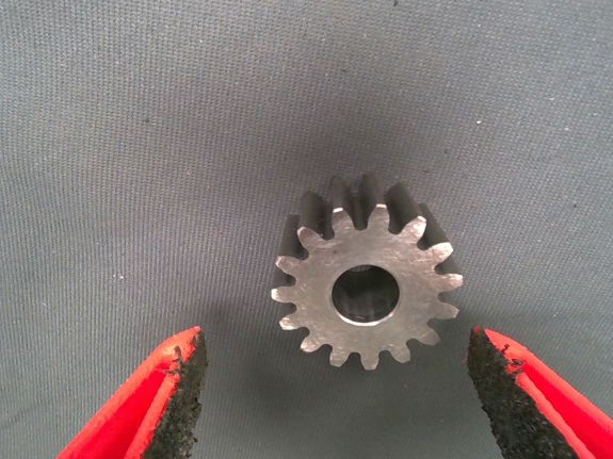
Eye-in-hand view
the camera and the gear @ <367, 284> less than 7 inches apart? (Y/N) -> Y
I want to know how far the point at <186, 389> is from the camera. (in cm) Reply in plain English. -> Measured from the camera, the point at <186, 389> is 8.1 centimetres away.
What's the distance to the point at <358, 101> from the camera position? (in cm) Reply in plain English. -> The z-distance from the camera to the point at <358, 101> is 9.9 centimetres.
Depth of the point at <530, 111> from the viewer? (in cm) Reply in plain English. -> The range from the camera to the point at <530, 111> is 9.9 centimetres.
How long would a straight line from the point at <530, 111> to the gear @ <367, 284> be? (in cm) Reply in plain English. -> A straight line from the point at <530, 111> to the gear @ <367, 284> would be 5.7 centimetres long.
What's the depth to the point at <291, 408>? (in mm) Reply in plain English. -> In camera coordinates, the point at <291, 408> has a depth of 137 millimetres.
